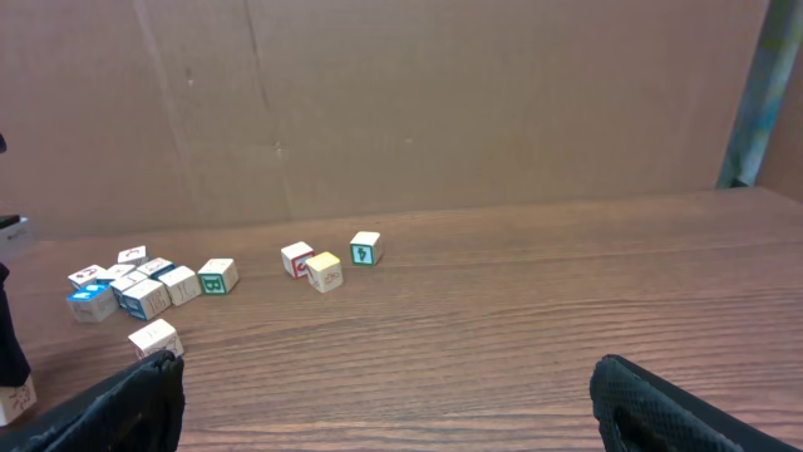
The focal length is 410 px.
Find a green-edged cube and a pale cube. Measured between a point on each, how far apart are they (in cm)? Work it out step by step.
Green-edged cube: at (366, 242), depth ≈ 49.0 cm
Pale cube: at (180, 280), depth ≈ 44.9 cm
Difference across the image ≈ 20.8 cm
Depth difference = 49.0 − 44.9 = 4.1 cm
Total distance = √(difference across the image² + depth difference²) = √(20.8² + 4.1²) = 21.2 cm
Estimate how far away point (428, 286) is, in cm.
45.0
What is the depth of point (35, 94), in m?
0.561
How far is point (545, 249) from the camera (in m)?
0.501
